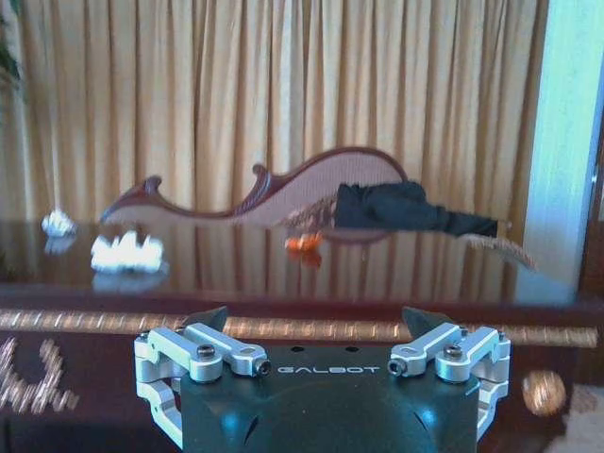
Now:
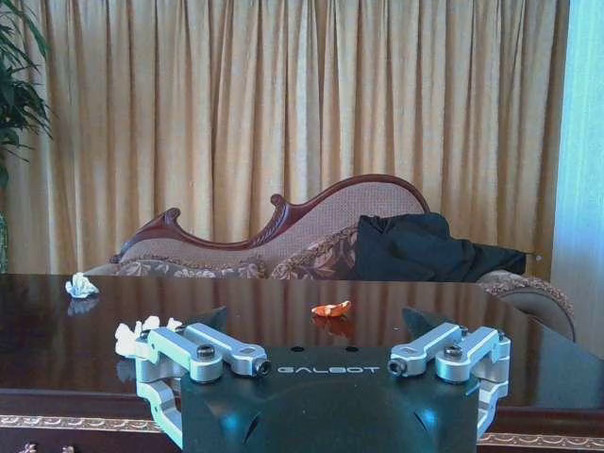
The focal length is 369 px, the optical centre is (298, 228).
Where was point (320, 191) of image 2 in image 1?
[302, 161]
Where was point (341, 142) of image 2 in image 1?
[324, 116]
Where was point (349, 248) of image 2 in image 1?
[329, 216]
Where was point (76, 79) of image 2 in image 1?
[52, 42]
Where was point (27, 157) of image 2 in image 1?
[2, 120]
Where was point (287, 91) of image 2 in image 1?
[271, 62]
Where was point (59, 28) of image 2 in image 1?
out of view
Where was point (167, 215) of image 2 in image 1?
[148, 184]
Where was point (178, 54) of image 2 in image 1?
[160, 19]
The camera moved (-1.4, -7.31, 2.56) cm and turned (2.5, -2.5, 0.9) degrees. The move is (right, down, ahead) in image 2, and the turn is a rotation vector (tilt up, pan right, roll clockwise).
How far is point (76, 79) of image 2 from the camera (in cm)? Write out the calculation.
In image 1: (52, 42)
Lens distortion: small
Corrected for the turn = (52, 42) rotated by (-2.5, 2.5, -0.9) degrees = (77, 70)
Parallax in y = 70 − 79 = -9 px, too small to triangulate
Depth ≈ 236.7 cm
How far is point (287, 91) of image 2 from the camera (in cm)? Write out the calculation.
In image 1: (271, 62)
Lens distortion: small
Corrected for the turn = (271, 62) rotated by (-2.5, 2.5, -0.9) degrees = (285, 82)
Parallax in y = 82 − 91 = -9 px, too small to triangulate
Depth ≈ 236.9 cm
